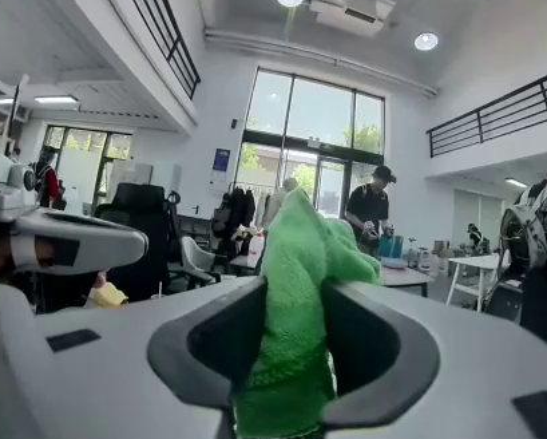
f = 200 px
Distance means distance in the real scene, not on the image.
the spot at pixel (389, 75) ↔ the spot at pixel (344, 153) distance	2.33 metres
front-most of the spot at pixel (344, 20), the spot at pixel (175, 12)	the spot at pixel (175, 12)
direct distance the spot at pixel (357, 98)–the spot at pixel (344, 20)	1.98 metres
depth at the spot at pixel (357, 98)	4.25 metres
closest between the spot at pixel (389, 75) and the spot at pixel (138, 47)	the spot at pixel (138, 47)
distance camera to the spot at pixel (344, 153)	4.30 metres
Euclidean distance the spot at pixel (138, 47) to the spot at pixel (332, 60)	3.97 metres
